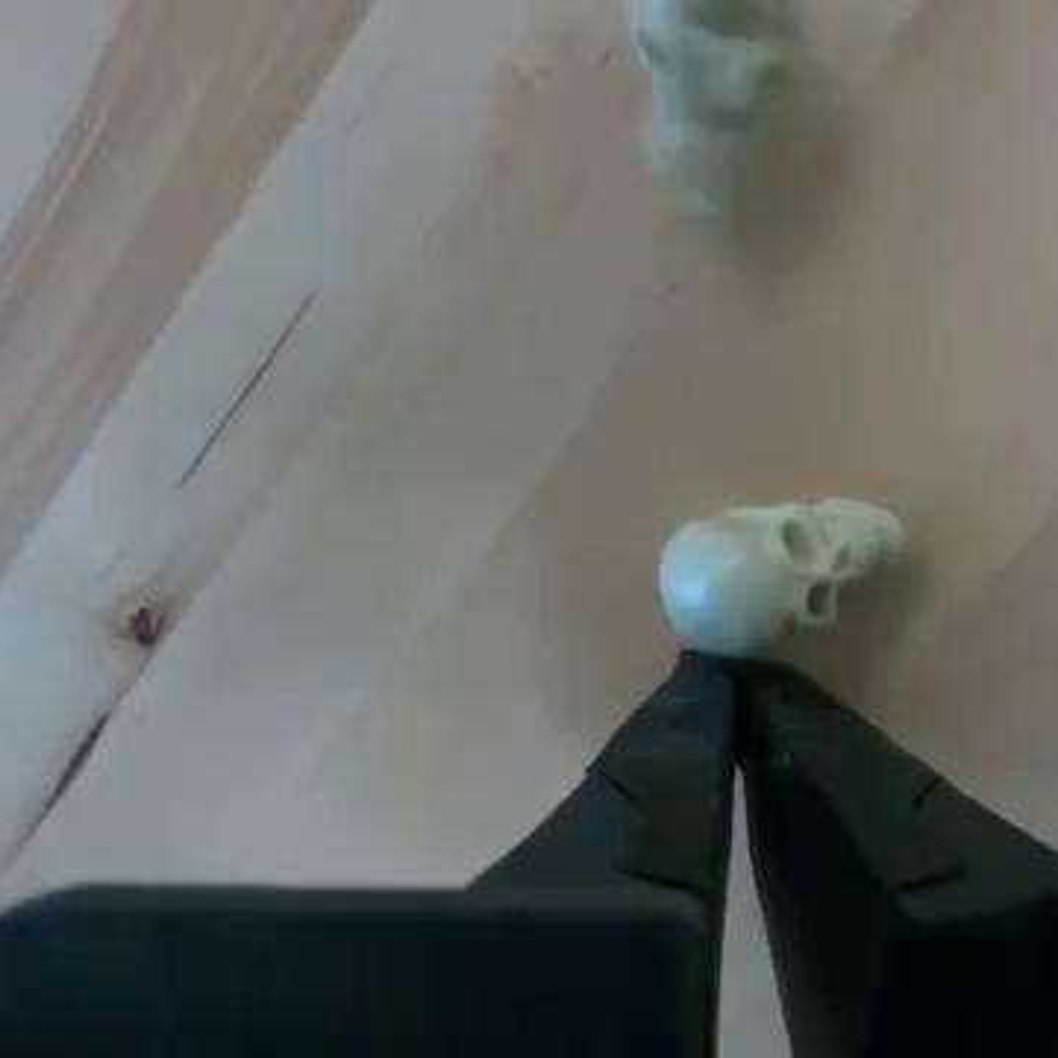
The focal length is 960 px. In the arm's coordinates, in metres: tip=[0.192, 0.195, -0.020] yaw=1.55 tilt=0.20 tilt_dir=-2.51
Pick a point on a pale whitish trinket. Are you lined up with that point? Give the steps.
Pale whitish trinket: pixel (759, 562)
Going straight down, the gripper lands at: (746, 703)
Error right in the image ≈ 0.002 m
Error up in the image ≈ 0.019 m
Image right, in the arm's axes = (cos(yaw), sin(yaw)) = (cos(1.55), sin(1.55)) = (0.021, 1.000)
Image up, in the arm's axes = (-sin(yaw), cos(yaw)) = (-1.000, 0.021)
Move = error right * image right + error up * image up = 0.002 * (0.021, 1.000) + 0.019 * (-1.000, 0.021) = (-0.019, 0.002) m
Target = tip + move = (0.192, 0.195) + (-0.019, 0.002) = (0.173, 0.197) m
Length of the move = sqrt((-0.019)^2 + 0.002^2) = 0.019 m
Lined up (within 0.02 m)? 0.019 < 0.02, so yes
